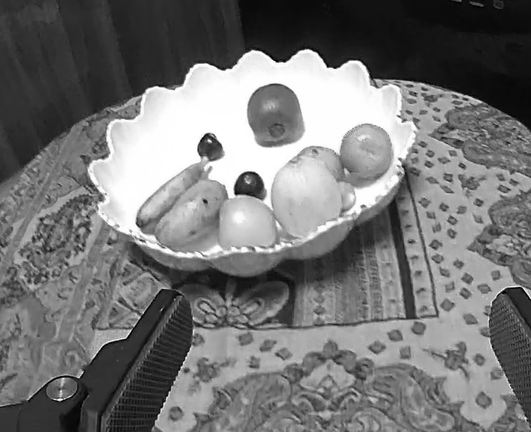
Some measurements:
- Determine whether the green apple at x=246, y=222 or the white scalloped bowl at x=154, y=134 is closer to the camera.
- The green apple
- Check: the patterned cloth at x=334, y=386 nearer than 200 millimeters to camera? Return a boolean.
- False
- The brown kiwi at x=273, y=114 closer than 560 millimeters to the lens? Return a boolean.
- True
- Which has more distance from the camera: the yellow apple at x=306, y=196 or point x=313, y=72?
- Point x=313, y=72
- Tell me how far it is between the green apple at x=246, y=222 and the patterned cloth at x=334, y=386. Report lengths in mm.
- 134 millimeters
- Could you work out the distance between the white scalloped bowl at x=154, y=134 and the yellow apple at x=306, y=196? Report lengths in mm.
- 204 millimeters
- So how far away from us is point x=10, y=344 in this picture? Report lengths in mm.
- 338 millimeters
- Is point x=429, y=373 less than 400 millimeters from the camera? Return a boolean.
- True
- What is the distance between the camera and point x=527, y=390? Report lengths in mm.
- 84 millimeters
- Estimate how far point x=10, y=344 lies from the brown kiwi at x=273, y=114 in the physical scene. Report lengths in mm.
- 326 millimeters
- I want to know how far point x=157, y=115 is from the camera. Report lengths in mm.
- 466 millimeters
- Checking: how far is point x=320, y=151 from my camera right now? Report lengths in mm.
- 390 millimeters
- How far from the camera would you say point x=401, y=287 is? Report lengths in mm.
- 329 millimeters
